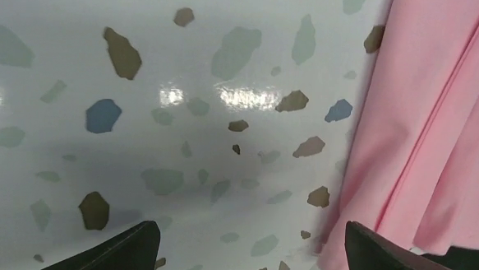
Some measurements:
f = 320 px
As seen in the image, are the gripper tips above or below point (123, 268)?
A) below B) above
B
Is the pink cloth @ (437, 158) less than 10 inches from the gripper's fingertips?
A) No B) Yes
B
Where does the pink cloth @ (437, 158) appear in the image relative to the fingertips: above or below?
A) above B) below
A
